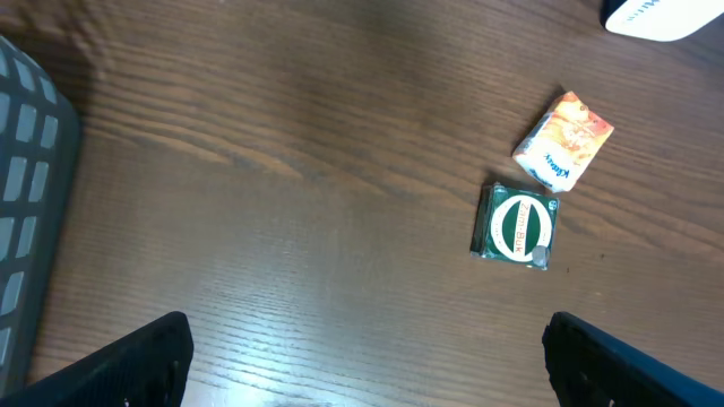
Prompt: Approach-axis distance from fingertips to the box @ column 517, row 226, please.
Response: About 19.9 cm.

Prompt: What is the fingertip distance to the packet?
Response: About 29.5 cm.

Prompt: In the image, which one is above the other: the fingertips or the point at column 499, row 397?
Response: The fingertips.

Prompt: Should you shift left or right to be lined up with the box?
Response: Right.

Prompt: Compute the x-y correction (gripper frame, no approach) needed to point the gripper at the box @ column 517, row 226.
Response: 12.9 cm right / 8.1 cm down.

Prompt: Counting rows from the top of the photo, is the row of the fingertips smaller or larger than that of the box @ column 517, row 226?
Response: Larger.

